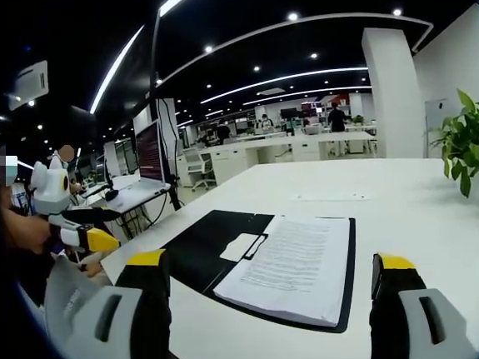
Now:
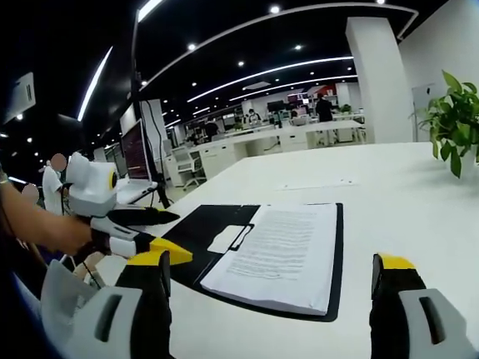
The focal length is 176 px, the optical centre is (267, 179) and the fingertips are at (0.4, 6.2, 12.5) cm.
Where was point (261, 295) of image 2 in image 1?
[275, 305]
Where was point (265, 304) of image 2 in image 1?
[278, 314]
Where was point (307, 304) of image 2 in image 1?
[319, 316]
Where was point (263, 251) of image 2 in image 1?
[277, 263]
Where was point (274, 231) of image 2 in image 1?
[288, 242]
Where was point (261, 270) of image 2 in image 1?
[276, 281]
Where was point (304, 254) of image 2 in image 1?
[317, 267]
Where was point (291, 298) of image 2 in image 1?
[304, 309]
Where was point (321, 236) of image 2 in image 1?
[334, 251]
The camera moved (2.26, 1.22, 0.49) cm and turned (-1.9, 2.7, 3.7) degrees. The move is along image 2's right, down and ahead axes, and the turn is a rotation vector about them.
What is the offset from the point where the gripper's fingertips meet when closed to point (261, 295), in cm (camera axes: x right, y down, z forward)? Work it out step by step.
In image 1: (275, 305)
Lens distortion: too large to triangulate
Depth ~ 22.1 cm
Right of the camera ~ -0.9 cm
Down from the camera ~ 17.1 cm
Offset = (right, down, depth) - fingertips = (-0.9, 17.1, 22.1) - (0.4, 6.2, 12.5) = (-1.3, 10.9, 9.6) cm
If I closed now, would that point be between the fingertips? no
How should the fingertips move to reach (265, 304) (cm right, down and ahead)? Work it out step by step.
In image 1: (278, 314)
Lens distortion: too large to triangulate
Depth ~ 20.9 cm
Right of the camera ~ -0.4 cm
Down from the camera ~ 18.1 cm
Offset = (right, down, depth) - fingertips = (-0.4, 18.1, 20.9) - (0.4, 6.2, 12.5) = (-0.8, 11.9, 8.4) cm
If I closed now, would that point be between the fingertips? no
